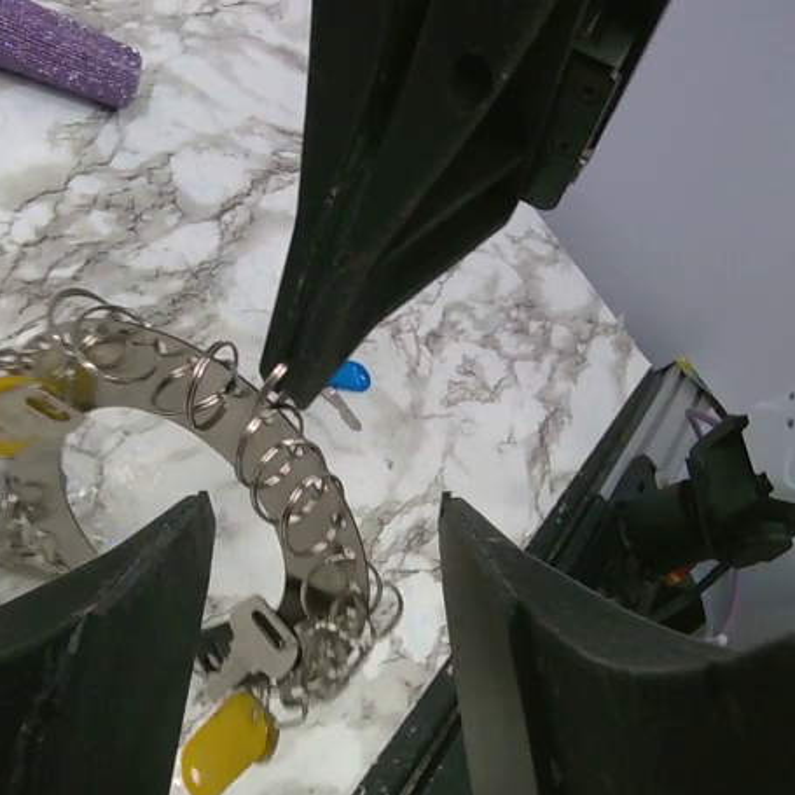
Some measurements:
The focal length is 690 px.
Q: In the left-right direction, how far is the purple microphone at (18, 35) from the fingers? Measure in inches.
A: 7.0 in left.
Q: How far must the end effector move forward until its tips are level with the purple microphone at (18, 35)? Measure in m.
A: Around 0.321 m.
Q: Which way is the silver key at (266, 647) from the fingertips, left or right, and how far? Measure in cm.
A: 1.6 cm left.
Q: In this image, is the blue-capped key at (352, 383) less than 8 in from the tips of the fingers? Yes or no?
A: No.
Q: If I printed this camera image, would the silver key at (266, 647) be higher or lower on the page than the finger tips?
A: Lower.
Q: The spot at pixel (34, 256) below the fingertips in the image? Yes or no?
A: No.
